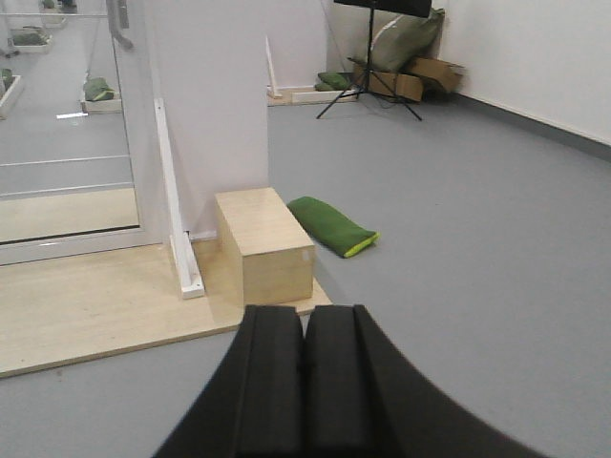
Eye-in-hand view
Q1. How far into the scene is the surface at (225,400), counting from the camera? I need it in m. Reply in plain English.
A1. Depth: 0.09 m.

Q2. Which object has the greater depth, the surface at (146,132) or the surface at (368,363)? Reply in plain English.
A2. The surface at (146,132) is the more distant one.

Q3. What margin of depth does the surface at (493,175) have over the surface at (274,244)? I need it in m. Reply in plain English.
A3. That's about 1.34 m.

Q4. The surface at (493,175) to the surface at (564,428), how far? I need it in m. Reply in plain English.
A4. Looks like 1.93 m.

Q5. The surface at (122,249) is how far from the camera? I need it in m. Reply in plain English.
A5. I'd say 1.79 m.

